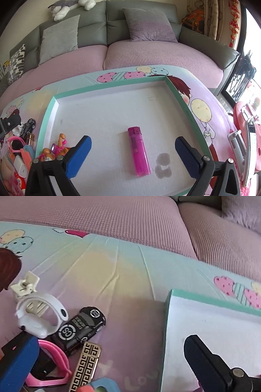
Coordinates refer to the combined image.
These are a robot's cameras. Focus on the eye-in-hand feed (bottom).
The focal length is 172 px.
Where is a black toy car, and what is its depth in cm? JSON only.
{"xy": [81, 327], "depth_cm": 18.4}
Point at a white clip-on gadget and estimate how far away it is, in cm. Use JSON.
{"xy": [39, 310], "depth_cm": 20.7}
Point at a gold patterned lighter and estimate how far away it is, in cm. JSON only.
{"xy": [82, 374], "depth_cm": 16.2}
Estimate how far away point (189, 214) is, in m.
0.620
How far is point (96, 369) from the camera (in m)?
0.177
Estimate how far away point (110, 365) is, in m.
0.182
